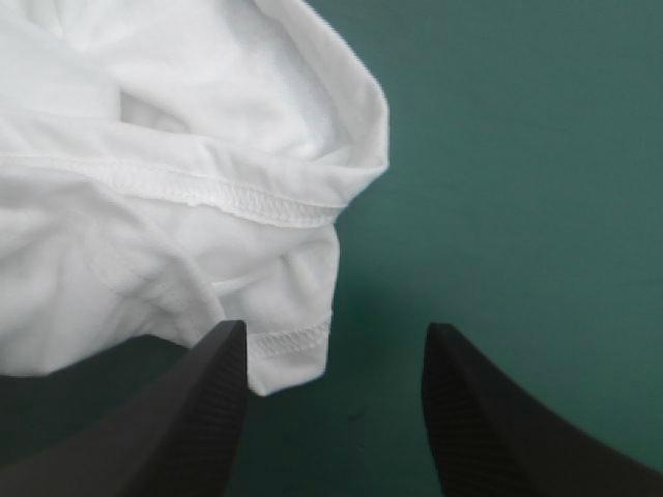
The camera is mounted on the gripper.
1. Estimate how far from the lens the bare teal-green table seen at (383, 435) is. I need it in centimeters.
around 17.0 cm
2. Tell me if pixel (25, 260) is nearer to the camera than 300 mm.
yes
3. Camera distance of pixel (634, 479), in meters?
around 0.063 m
